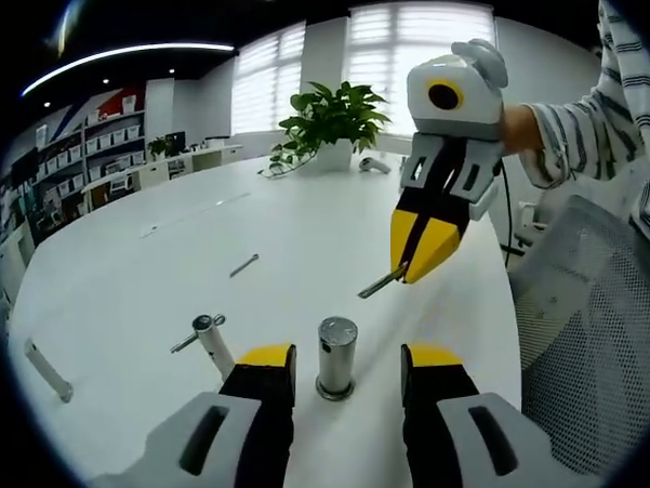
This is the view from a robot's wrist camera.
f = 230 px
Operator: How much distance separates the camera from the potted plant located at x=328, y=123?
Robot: Approx. 728mm
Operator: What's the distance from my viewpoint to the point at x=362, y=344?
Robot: Approx. 171mm
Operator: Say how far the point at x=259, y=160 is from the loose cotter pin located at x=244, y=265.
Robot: Approx. 1044mm
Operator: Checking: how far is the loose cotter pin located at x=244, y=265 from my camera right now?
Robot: Approx. 268mm
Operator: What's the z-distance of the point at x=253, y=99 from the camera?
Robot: Approx. 3139mm
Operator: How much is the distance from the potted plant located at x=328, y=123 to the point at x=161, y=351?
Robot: Approx. 789mm
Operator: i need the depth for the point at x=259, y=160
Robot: Approx. 1158mm
